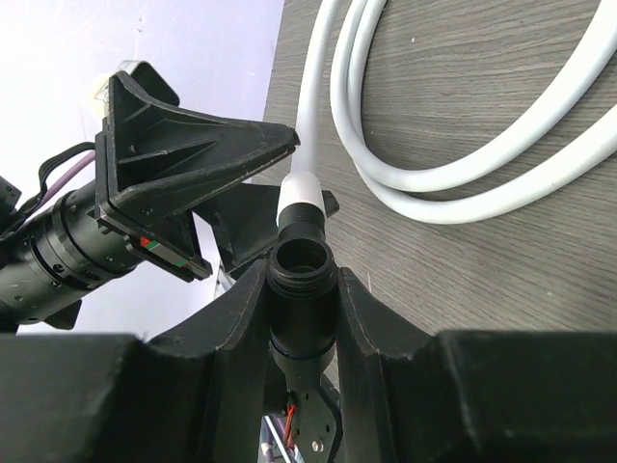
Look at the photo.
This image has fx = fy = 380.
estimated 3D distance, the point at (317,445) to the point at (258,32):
54.5 centimeters.
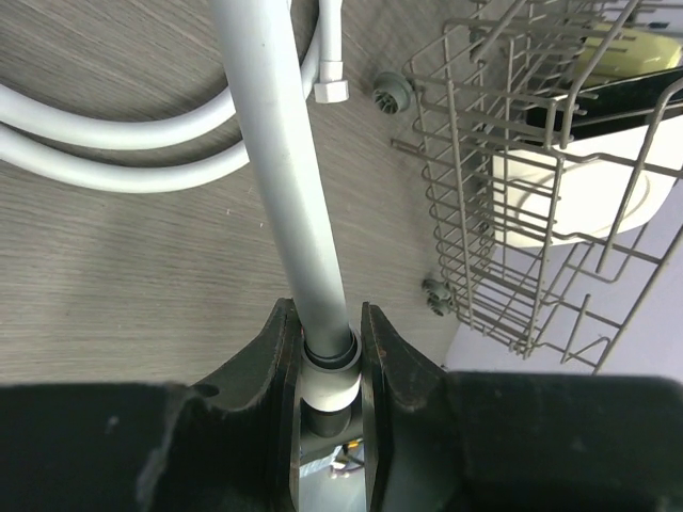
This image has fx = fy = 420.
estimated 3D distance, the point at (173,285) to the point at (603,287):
74.1 centimeters.
